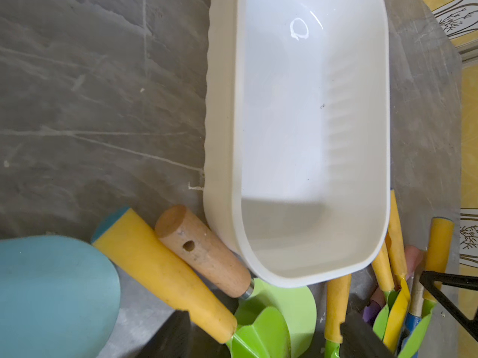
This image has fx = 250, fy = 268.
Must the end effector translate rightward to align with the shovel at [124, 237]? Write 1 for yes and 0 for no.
0
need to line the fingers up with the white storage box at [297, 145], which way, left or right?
right
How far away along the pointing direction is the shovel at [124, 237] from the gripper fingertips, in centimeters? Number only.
4.4
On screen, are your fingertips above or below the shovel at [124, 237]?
below
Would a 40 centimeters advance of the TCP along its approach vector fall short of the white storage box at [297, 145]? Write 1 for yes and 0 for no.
0
